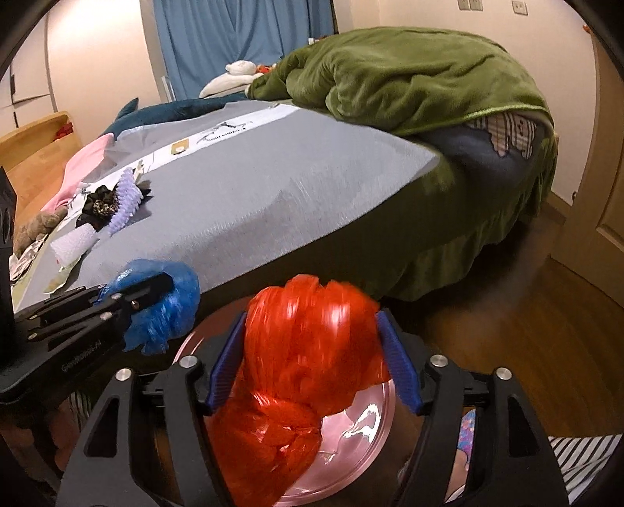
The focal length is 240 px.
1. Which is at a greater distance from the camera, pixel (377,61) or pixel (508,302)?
Pixel (508,302), by depth.
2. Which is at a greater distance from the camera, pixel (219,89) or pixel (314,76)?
Pixel (219,89), by depth.
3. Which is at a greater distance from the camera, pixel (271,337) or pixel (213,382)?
Pixel (271,337), by depth.
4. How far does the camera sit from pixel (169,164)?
About 19.9in.
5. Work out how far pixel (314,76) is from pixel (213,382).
Looks like 26.6in.
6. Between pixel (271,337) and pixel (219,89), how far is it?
About 72.6in apart.
